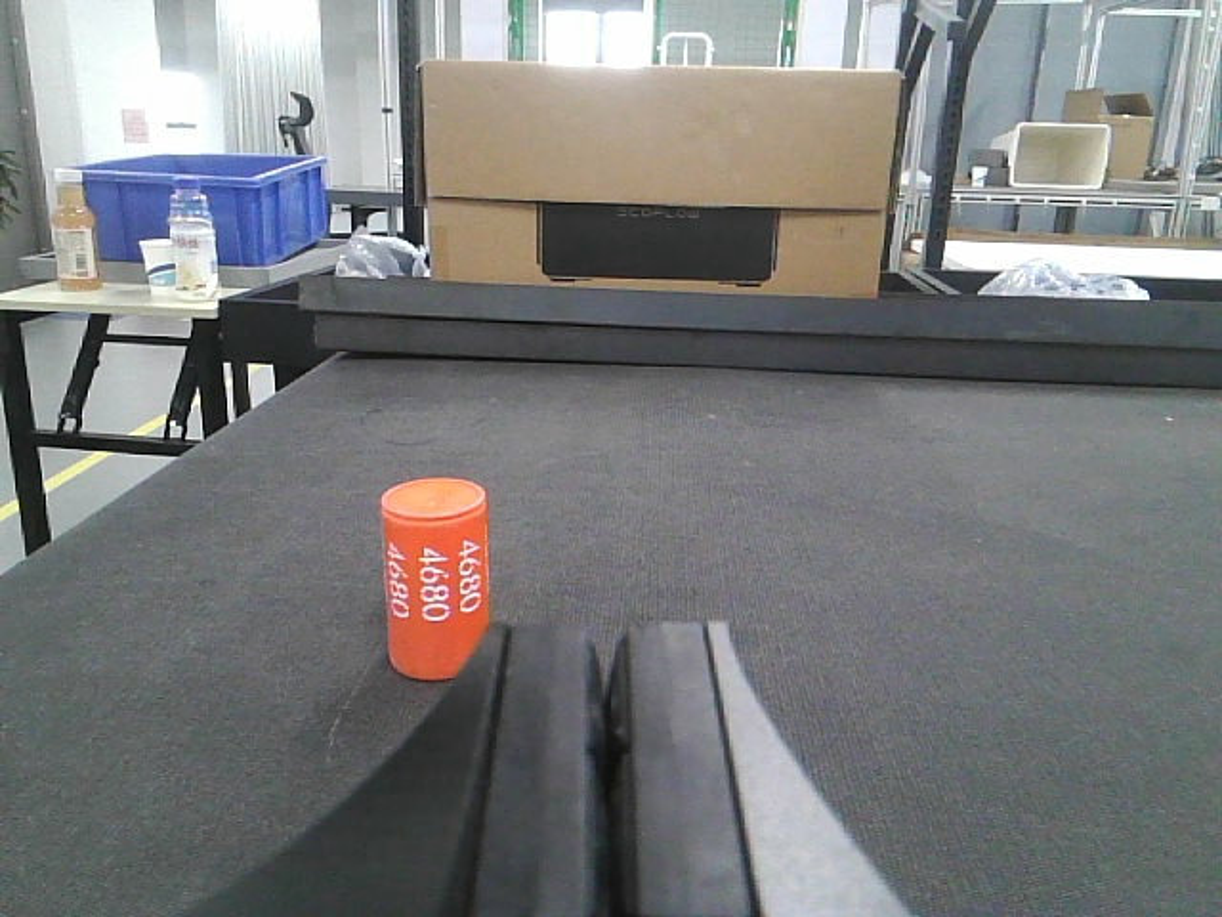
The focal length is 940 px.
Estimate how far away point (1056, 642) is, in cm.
45.6
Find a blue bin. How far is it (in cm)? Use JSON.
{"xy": [264, 199], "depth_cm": 159.3}
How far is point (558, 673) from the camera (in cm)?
9.6
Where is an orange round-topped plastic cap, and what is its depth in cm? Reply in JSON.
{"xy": [430, 497], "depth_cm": 41.7}
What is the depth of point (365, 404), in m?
0.828
